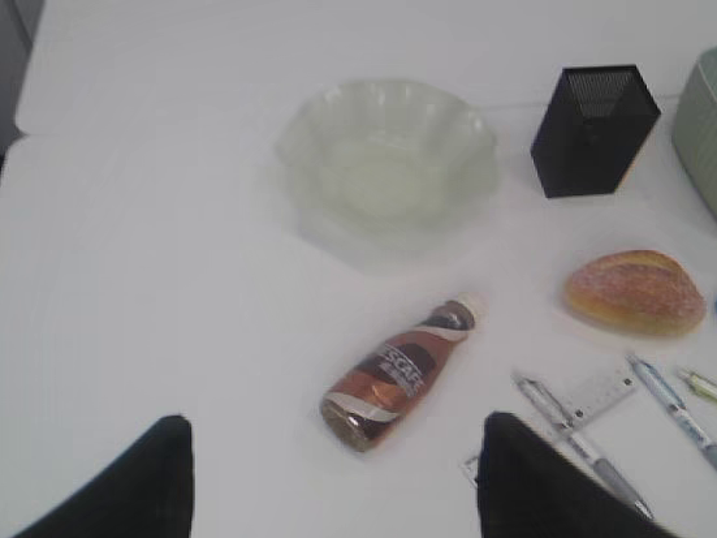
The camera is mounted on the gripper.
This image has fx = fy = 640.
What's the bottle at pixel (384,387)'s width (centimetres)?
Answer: Approximately 4.9 cm.
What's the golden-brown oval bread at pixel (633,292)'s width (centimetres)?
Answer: Approximately 6.9 cm.
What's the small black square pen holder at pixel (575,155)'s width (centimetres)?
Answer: Approximately 9.1 cm.
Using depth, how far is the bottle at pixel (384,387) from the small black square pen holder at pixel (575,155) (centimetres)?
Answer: Close to 30.7 cm.
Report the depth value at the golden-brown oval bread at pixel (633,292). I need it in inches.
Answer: About 20.9 in.
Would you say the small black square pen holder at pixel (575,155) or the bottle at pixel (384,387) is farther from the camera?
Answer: It would be the small black square pen holder.
